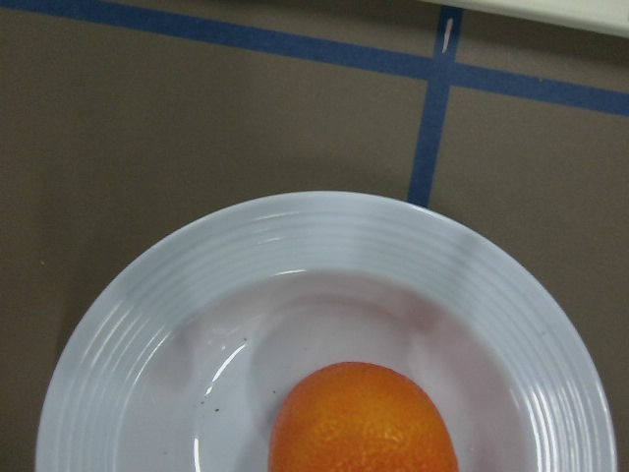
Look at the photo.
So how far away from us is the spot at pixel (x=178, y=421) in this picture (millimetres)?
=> 189 mm
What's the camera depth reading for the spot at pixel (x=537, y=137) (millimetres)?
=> 212 mm
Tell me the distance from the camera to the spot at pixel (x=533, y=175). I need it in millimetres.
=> 212 mm
